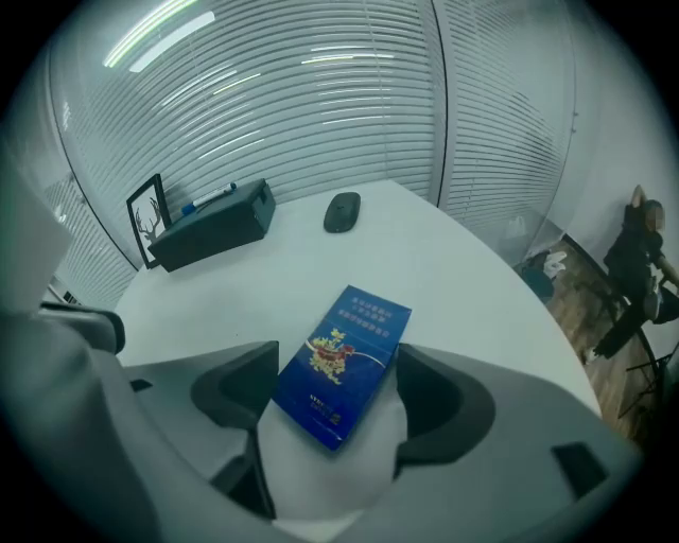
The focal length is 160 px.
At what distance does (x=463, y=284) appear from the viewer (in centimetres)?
12.9

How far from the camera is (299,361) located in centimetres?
9.6

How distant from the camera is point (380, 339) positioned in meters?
0.10

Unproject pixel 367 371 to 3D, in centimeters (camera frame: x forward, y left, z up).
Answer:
(8.6, -1.7, -6.2)

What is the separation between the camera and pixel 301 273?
174mm

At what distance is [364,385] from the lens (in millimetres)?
81

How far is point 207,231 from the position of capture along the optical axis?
210mm

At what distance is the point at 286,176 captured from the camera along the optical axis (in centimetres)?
32.3

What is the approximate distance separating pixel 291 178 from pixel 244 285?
0.893ft

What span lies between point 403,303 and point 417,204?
0.20 m

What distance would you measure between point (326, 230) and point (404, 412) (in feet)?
0.70

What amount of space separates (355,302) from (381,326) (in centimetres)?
2.6

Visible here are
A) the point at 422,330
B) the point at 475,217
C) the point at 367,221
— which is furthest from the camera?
the point at 475,217

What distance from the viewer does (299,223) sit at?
0.26m

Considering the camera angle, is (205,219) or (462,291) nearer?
(462,291)

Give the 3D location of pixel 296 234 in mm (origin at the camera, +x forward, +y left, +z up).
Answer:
(232, 64, 51)

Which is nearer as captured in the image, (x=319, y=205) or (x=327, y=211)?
(x=327, y=211)

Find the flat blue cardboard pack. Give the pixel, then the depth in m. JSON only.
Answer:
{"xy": [345, 361], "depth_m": 0.093}
